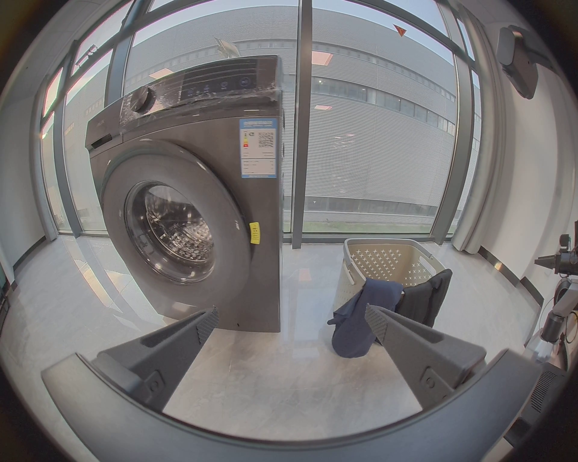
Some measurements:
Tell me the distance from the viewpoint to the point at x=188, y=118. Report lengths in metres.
0.222 metres.

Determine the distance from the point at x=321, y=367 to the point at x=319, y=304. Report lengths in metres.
0.298 metres.

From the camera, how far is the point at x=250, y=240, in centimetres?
35.1 centimetres.

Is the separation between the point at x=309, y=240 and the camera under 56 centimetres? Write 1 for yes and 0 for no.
0

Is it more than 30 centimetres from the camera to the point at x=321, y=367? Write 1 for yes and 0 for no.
1

